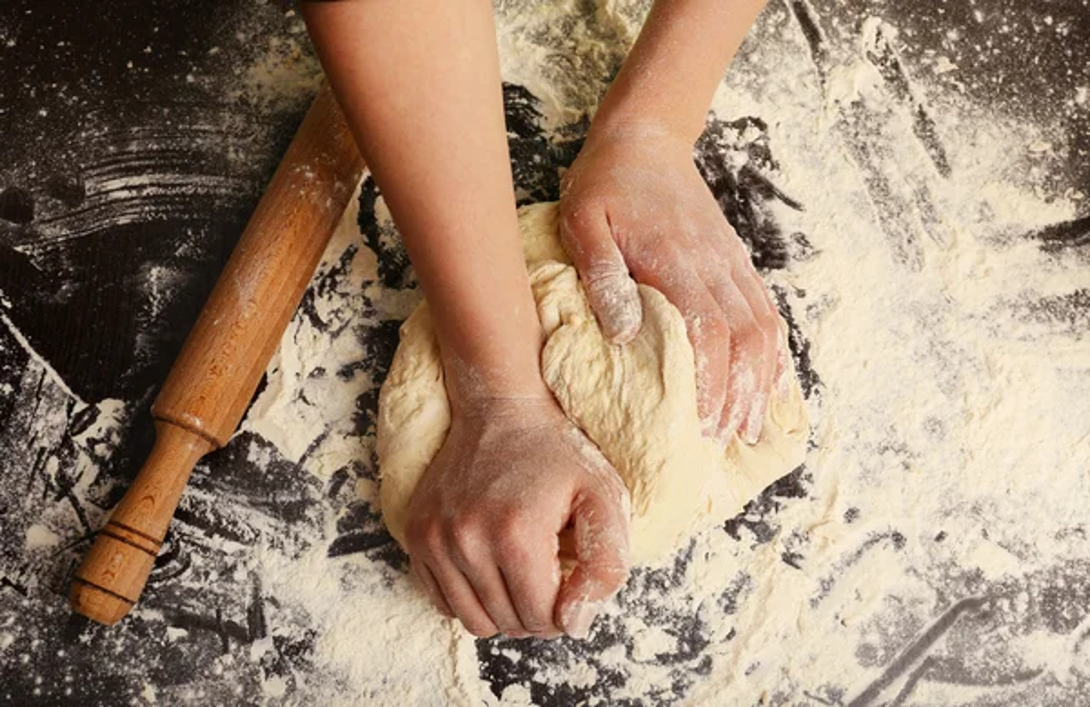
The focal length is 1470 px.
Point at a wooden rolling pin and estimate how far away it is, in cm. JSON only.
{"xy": [226, 351], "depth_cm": 73.1}
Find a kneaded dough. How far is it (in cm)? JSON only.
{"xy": [600, 404], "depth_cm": 71.7}
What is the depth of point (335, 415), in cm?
78.2
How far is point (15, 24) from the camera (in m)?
0.84
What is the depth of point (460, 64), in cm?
63.8
